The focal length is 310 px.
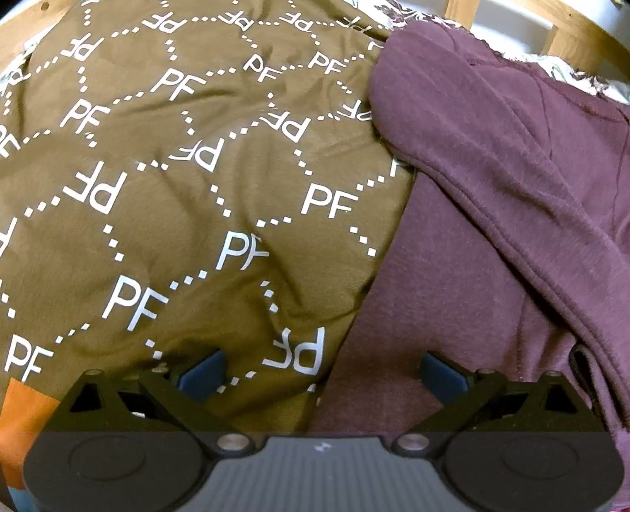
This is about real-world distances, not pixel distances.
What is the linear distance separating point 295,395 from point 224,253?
9.2 cm

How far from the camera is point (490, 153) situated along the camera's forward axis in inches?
7.48

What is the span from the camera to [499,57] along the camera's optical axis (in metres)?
0.258

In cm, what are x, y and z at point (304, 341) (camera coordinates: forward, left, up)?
(14.2, 0.5, -4.0)

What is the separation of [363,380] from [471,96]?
0.230 meters

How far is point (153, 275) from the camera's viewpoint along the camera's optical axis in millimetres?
154

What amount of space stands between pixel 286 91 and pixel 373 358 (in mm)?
220

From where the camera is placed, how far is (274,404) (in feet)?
0.435

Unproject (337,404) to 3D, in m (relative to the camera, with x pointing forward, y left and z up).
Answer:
(0.129, -0.010, -0.068)

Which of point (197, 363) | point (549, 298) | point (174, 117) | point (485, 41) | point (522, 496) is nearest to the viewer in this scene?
point (522, 496)

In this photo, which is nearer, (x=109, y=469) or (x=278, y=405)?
(x=109, y=469)

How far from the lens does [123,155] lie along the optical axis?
0.503 feet

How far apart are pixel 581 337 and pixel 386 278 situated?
146mm

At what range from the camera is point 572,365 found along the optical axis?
142mm

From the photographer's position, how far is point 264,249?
0.575ft

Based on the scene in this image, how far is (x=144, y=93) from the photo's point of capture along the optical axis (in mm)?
174

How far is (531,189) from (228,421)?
236 mm

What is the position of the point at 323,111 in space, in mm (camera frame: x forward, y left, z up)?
(230, -6, 118)

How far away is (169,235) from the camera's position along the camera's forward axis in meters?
0.163

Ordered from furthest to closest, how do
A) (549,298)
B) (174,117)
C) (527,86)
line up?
1. (527,86)
2. (174,117)
3. (549,298)

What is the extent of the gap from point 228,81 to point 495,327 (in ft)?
0.831

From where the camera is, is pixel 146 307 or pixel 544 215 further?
pixel 544 215

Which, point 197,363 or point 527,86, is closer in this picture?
point 197,363
